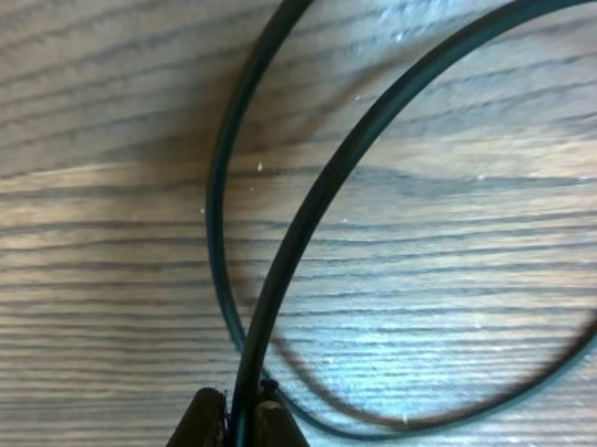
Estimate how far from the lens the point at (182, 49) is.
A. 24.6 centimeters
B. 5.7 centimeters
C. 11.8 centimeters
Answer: C. 11.8 centimeters
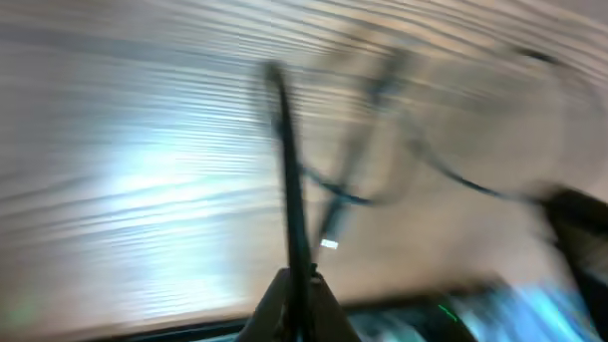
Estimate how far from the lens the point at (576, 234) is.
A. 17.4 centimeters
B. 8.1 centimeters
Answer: A. 17.4 centimeters
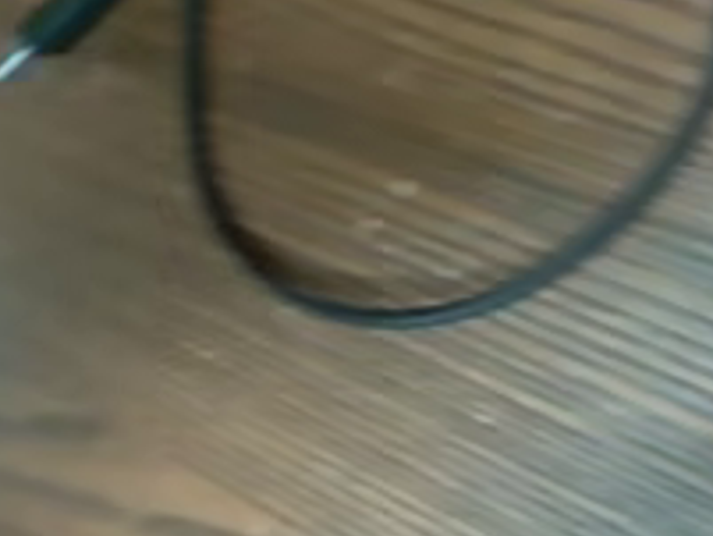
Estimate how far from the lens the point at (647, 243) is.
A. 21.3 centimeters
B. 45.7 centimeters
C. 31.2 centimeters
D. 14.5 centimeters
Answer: A. 21.3 centimeters
